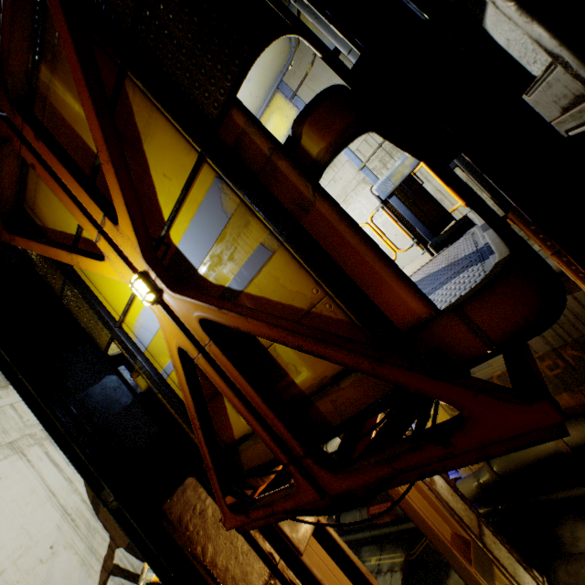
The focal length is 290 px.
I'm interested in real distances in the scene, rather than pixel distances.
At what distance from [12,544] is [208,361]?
6.40 m

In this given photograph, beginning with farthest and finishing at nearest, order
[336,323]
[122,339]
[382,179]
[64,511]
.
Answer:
[64,511] > [382,179] > [122,339] > [336,323]

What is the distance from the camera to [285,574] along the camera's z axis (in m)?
2.77

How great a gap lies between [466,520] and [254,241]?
19.9 ft

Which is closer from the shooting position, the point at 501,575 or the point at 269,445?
the point at 269,445

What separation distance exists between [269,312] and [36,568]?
6936mm

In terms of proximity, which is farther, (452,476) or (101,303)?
(452,476)

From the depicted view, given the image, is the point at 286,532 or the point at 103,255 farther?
the point at 286,532

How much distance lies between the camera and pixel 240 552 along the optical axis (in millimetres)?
2713

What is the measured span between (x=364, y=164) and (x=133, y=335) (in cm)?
332

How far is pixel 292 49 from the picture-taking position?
3.72 metres

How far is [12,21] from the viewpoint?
5.35ft

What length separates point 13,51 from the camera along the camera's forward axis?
1.73m

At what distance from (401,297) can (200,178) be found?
1.20 m

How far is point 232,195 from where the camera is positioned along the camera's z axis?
1.51 meters

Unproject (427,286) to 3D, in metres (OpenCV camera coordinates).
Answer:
(1.24, -0.05, 2.70)

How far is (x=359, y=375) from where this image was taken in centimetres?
150

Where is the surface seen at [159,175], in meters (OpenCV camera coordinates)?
(-0.77, -0.68, 1.70)

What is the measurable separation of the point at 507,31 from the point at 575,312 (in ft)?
34.7

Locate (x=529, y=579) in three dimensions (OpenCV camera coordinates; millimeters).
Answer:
(3966, 4807, 4891)

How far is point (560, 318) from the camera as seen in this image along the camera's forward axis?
852cm

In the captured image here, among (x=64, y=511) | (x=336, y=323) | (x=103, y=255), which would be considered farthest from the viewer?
(x=64, y=511)

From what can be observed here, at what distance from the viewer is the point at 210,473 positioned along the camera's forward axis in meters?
2.18
